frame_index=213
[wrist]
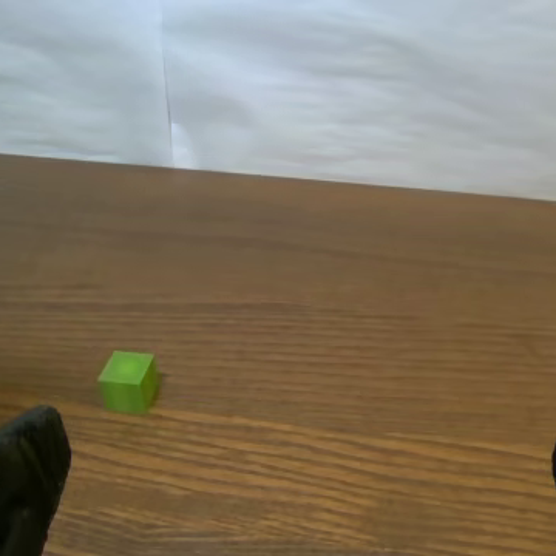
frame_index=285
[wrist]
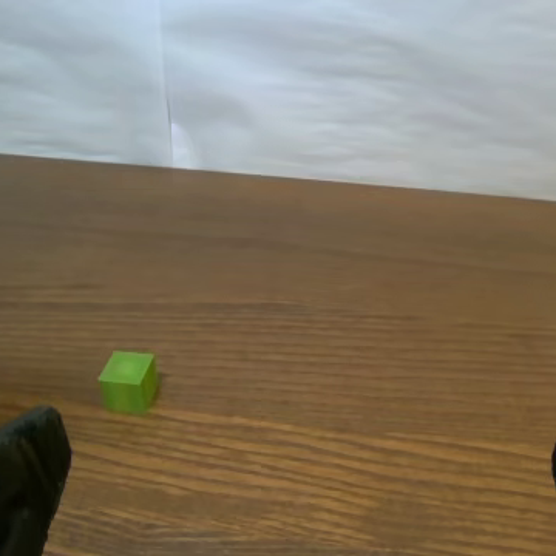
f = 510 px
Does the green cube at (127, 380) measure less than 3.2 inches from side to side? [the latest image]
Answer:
yep
